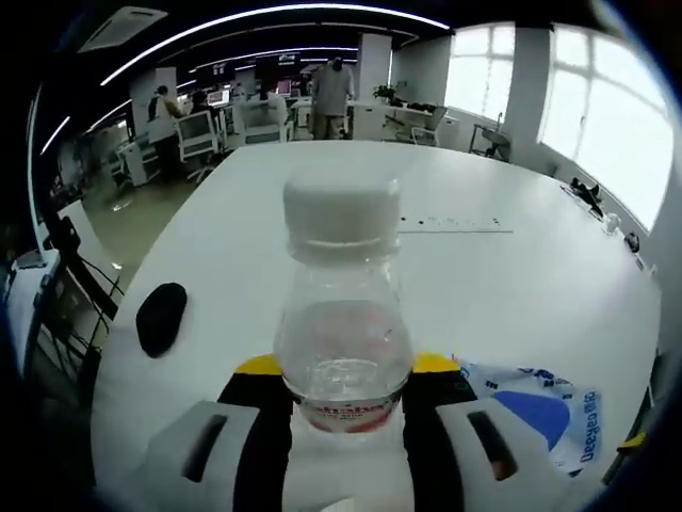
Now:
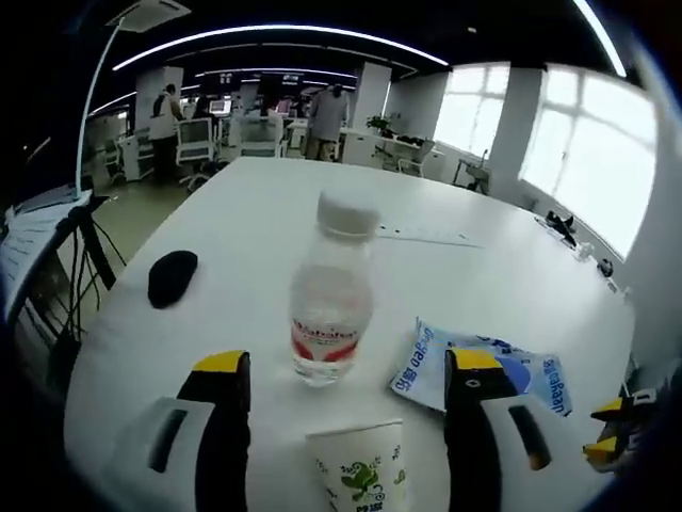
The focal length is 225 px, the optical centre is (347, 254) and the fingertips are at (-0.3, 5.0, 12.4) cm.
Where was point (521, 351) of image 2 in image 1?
[564, 383]
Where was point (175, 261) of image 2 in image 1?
[161, 302]
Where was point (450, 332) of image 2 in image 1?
[488, 367]
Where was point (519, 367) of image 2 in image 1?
[559, 404]
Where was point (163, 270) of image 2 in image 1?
[149, 314]
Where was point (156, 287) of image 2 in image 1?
[145, 335]
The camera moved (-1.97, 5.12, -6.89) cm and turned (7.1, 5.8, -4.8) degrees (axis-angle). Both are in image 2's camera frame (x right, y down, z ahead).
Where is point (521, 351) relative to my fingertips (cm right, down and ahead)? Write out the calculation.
In image 1: (564, 383)
Lens distortion: too large to triangulate
Estimated depth ≈ 20.2 cm
Right of the camera ≈ 22.1 cm
Down from the camera ≈ 12.4 cm
Offset = (right, down, depth) − fingertips = (22.1, 12.4, 20.2) − (-0.3, 5.0, 12.4) = (22.4, 7.4, 7.8) cm
Between the fingers? no
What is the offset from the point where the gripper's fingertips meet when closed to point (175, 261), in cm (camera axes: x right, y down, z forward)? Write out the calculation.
In image 1: (161, 302)
Lens distortion: too large to triangulate
Estimated depth ≈ 24.0 cm
Right of the camera ≈ -23.5 cm
Down from the camera ≈ 1.0 cm
Offset = (right, down, depth) − fingertips = (-23.5, 1.0, 24.0) − (-0.3, 5.0, 12.4) = (-23.2, -4.0, 11.6) cm
Between the fingers? no
